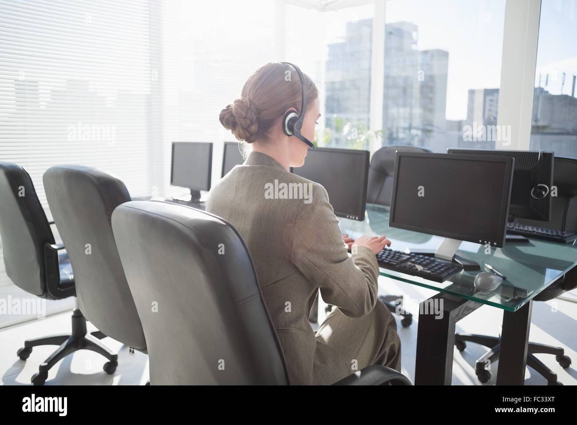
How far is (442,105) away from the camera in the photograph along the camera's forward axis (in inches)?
189

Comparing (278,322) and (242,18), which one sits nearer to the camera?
(278,322)

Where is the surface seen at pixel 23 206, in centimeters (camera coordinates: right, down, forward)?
(-125, -3, 215)

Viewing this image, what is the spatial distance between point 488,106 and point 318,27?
2.51 metres

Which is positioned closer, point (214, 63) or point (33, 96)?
point (33, 96)

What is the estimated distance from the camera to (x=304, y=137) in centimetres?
150

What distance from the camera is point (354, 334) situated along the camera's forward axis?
1.58 meters

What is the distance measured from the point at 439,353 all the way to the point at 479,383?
919 millimetres

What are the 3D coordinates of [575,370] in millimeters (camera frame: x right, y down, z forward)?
(1594, 878, 2537)

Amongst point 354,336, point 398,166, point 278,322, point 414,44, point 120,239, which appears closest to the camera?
point 120,239

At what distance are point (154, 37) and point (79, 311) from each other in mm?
2595

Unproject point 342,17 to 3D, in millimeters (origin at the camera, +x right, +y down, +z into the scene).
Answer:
(679, -2431, 5695)

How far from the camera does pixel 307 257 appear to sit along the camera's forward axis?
1.18 m

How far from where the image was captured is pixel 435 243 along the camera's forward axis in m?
2.36

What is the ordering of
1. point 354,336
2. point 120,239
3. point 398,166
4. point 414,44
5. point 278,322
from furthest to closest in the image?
point 414,44
point 398,166
point 354,336
point 278,322
point 120,239

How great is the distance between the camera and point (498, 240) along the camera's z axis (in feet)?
6.00

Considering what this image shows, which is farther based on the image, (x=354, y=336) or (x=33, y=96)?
(x=33, y=96)

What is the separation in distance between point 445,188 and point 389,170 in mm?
1325

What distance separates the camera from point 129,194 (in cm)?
161

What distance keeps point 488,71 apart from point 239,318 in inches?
169

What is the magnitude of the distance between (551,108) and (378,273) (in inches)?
127

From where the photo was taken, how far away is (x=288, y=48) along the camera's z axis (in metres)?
5.50
